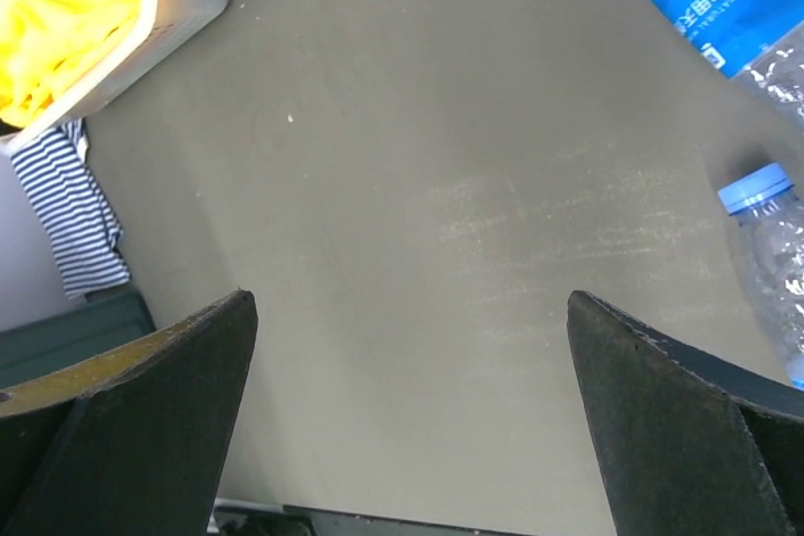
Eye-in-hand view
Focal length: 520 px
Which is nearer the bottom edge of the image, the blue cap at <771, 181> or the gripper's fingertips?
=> the gripper's fingertips
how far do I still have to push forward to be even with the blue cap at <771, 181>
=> approximately 10.3cm
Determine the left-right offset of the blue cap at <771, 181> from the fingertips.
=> right by 17.7cm
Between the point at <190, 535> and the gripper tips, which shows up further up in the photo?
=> the gripper tips
